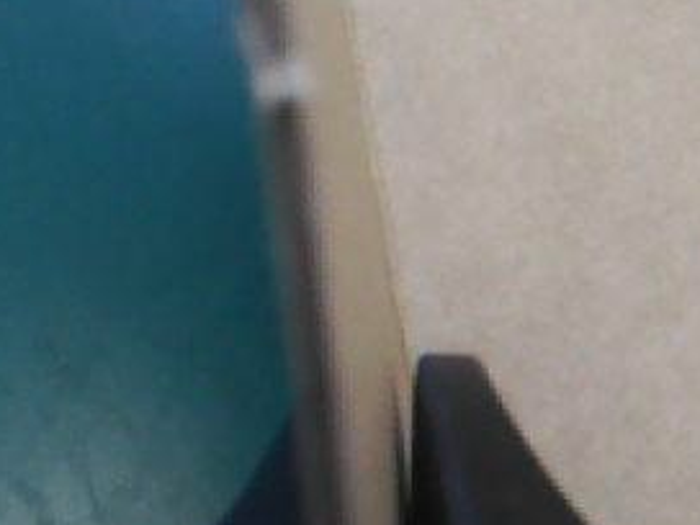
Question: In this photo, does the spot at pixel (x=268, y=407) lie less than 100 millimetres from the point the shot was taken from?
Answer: No.

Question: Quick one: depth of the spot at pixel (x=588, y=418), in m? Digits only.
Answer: 0.233

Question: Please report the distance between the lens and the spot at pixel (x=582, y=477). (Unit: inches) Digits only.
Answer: 9.2

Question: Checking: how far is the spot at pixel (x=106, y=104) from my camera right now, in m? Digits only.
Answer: 0.228

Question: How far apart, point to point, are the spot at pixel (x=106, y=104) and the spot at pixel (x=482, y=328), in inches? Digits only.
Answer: 3.1

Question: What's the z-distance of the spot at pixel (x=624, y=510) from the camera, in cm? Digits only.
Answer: 23.6

